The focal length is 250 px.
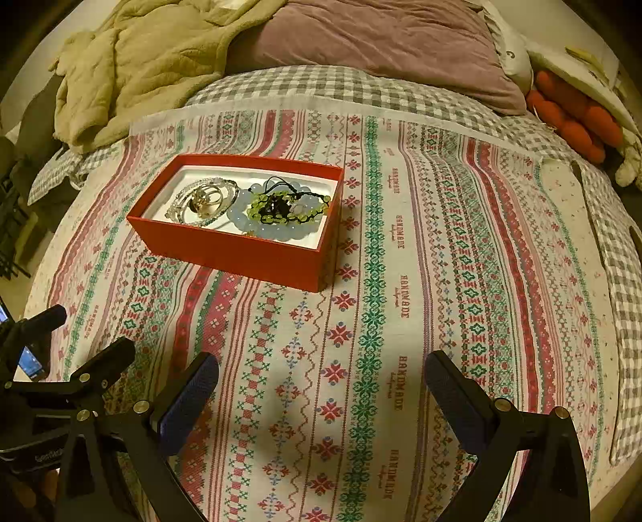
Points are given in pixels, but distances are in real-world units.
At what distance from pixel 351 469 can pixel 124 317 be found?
237 mm

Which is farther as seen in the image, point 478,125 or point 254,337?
point 478,125

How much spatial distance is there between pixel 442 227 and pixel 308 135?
0.229 metres

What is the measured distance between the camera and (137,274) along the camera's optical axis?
20.1 centimetres

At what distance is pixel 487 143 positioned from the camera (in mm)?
284

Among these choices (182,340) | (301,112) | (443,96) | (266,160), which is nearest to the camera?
(182,340)

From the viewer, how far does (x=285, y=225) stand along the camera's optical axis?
17.9 centimetres

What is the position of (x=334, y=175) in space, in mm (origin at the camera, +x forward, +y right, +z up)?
(202, 10, 94)

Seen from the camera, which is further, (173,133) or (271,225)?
(173,133)

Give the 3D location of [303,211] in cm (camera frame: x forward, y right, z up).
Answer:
(18.4, -1.4, 5.4)

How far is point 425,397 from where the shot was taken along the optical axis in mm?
159

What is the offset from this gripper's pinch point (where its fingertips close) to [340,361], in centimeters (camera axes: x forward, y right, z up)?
(4.6, 1.2, -2.1)

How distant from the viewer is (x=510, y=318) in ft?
0.605

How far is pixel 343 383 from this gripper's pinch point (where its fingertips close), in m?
0.055

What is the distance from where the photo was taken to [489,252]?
218mm

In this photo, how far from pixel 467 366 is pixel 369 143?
1.016 ft

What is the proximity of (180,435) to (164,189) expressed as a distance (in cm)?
23.1

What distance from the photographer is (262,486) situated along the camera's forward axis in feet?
0.409

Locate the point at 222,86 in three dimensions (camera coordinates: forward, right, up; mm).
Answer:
(342, -194, 384)

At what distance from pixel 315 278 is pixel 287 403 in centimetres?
9.3

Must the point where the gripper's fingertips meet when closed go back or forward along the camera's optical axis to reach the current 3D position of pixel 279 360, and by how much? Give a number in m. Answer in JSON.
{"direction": "forward", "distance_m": 0.046}

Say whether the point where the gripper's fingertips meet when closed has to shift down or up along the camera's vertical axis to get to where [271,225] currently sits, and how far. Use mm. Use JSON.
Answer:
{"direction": "up", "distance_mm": 79}

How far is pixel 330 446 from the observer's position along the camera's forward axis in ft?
0.473

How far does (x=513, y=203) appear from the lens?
0.254 meters

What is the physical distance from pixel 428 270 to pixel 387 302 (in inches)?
2.08

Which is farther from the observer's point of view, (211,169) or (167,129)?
(167,129)

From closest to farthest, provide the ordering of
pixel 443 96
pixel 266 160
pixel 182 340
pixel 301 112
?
pixel 182 340
pixel 266 160
pixel 301 112
pixel 443 96
